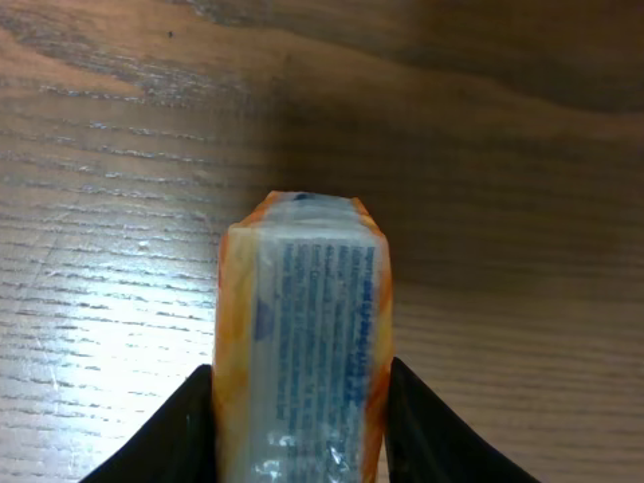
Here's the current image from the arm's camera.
Q: I'm trying to figure out if the spot at 479,278 or the spot at 266,228 is closer to the camera. Which? Answer in a sentence.
A: That would be the spot at 266,228.
Q: the depth at the spot at 173,400, in centimeters? Answer in a sentence.
A: The camera is 7.2 centimetres from the spot at 173,400.
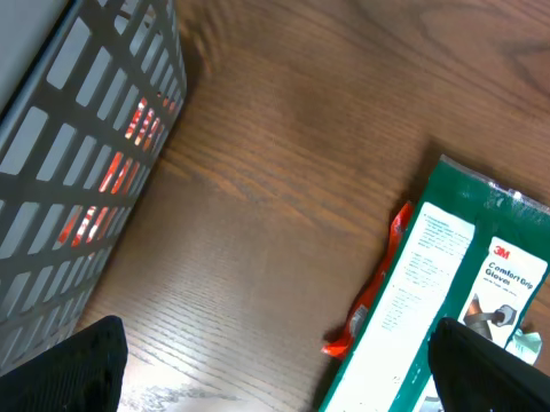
Q: I'm trying to figure out if the spot at 33,118 or the spot at 135,296 is closer to the camera. Which? Answer in a sentence.
A: That would be the spot at 33,118.
Q: the depth at the spot at 251,229, in centimeters? Answer in a sentence.
A: The camera is 36.9 centimetres from the spot at 251,229.
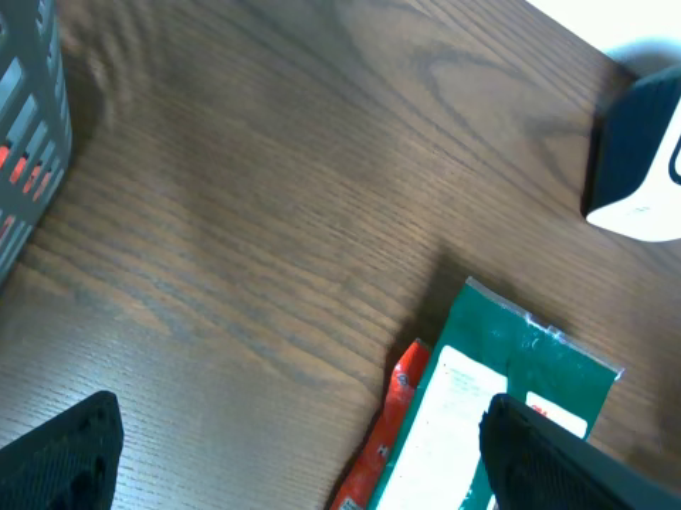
Q: I'm trying to figure out if the spot at 544,262 or the spot at 356,162 is closer to the camera. Which? Answer in a sentence.
A: That would be the spot at 356,162.
Q: the depth at the spot at 60,417, in centimeters? Answer in a sentence.
A: The camera is 7.4 centimetres from the spot at 60,417.
